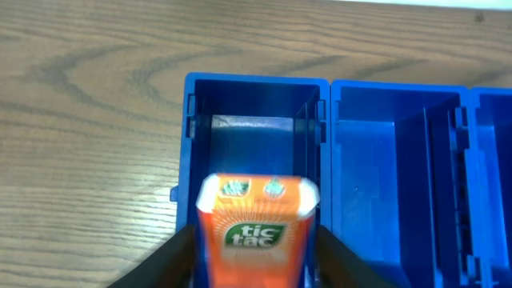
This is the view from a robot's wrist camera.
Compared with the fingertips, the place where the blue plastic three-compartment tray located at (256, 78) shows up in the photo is higher.
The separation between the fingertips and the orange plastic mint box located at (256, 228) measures 2.4 cm.
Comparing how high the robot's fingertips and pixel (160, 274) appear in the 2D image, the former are higher.
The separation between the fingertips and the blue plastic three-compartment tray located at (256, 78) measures 11.6 cm.
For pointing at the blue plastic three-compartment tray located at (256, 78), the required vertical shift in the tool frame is up.
